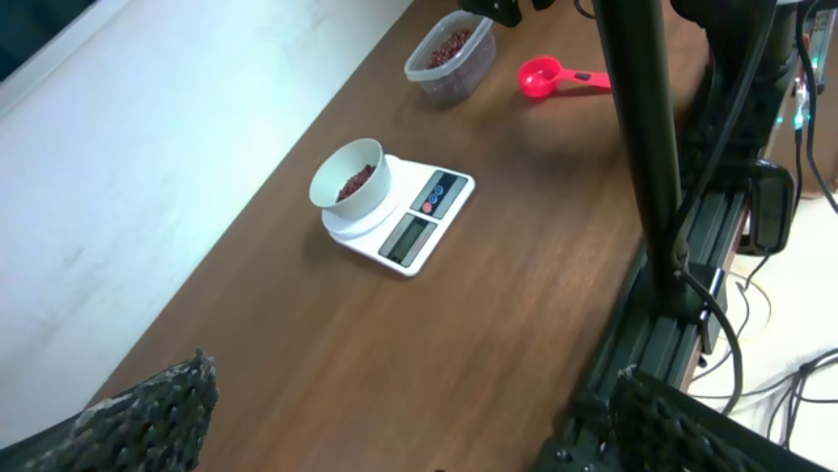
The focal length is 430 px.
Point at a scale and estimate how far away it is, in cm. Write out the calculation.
Location: (397, 235)
Endpoints: (362, 254), (423, 163)
Size in the image = sqrt((423 - 362)^2 + (254 - 163)^2) = 110 px
Actual size: about 15.3 cm
Distance = focal length * actual size / size in the image = 430 * 15.3 / 110 = 59.8 cm
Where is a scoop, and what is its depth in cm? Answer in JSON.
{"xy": [542, 72], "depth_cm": 60.2}
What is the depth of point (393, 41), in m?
0.99
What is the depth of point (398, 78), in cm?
85.9
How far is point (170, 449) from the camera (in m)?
0.08
